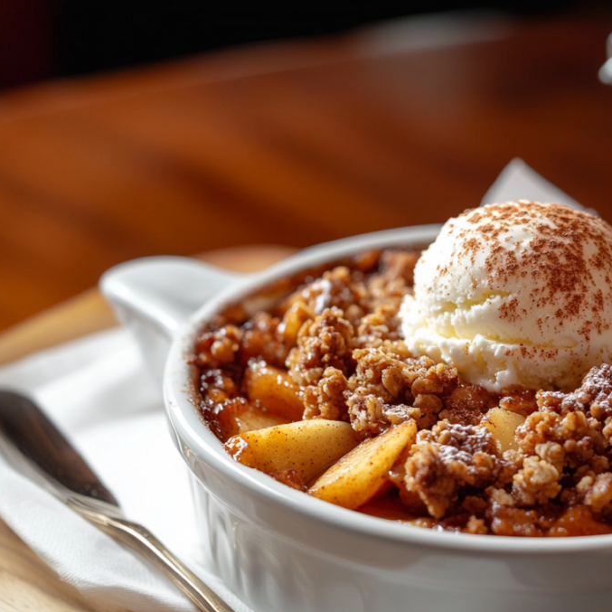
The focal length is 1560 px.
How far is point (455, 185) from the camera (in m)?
0.56
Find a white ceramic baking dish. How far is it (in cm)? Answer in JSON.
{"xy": [491, 578], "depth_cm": 29.7}
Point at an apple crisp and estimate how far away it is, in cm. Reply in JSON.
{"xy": [478, 440], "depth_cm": 32.5}
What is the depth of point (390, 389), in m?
0.34
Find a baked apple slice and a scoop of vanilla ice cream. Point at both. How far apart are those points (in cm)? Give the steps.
Baked apple slice: pixel (294, 447), depth: about 33.2 cm
Scoop of vanilla ice cream: pixel (529, 298), depth: about 35.5 cm
Offset across the image: about 6.1 cm
Depth offset = 35.5 - 33.2 = 2.3 cm
Distance = sqrt(offset across the image^2 + depth offset^2) = sqrt(6.1^2 + 2.3^2) = 6.5 cm
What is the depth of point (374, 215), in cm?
54.2
